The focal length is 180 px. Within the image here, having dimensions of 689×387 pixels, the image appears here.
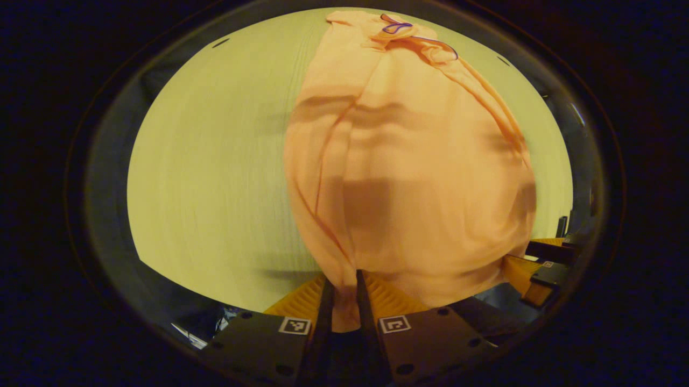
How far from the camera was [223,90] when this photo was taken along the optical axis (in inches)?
5.76

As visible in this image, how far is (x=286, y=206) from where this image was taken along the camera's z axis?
5.85 inches

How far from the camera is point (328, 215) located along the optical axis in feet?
0.467

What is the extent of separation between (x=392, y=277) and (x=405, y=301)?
0.245 feet

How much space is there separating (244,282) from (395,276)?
170mm

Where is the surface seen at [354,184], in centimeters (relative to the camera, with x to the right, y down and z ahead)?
(0.8, -1.2, 14.4)

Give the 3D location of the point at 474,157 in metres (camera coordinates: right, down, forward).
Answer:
(0.143, -0.049, 0.146)

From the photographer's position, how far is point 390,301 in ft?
0.265

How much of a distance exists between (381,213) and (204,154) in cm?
21.1

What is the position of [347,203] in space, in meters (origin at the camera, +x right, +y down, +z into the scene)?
(0.003, 0.007, 0.146)

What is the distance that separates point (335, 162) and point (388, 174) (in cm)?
4.7

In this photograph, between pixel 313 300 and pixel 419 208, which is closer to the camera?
pixel 313 300

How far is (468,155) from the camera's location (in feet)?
0.476

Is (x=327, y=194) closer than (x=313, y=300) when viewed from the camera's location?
No

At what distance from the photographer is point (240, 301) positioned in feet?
0.505

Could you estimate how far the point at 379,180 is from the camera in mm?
142

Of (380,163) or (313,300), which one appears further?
(380,163)

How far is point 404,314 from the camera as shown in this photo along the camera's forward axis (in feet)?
0.212

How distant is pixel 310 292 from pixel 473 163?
205mm

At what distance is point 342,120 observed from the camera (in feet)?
0.463

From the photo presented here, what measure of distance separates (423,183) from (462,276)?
13.7cm
